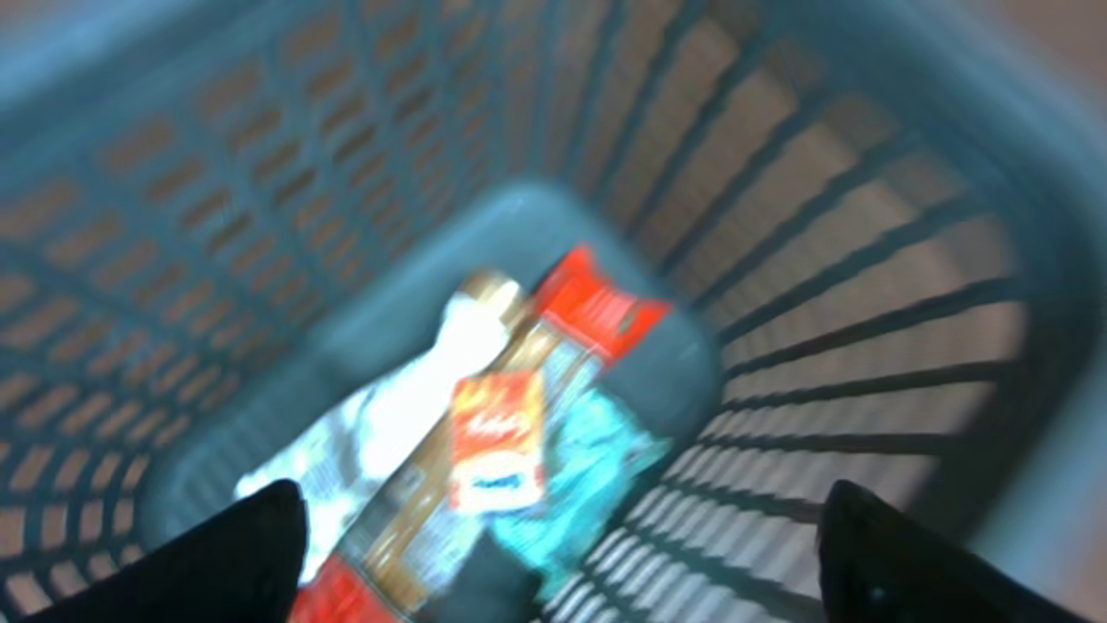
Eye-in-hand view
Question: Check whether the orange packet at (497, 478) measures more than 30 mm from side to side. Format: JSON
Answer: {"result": true}

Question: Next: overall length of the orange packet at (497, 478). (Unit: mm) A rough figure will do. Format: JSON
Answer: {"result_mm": 81}

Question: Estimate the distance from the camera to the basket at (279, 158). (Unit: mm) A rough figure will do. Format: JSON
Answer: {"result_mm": 239}

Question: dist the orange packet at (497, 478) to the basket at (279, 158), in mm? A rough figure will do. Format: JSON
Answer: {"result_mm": 203}

